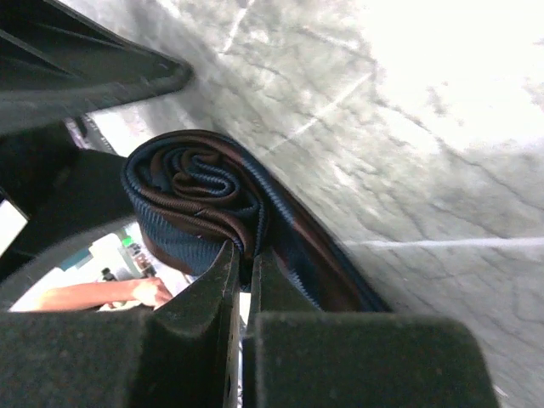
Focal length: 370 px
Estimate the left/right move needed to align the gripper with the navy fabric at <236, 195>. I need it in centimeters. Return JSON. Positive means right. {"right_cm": -0.5}
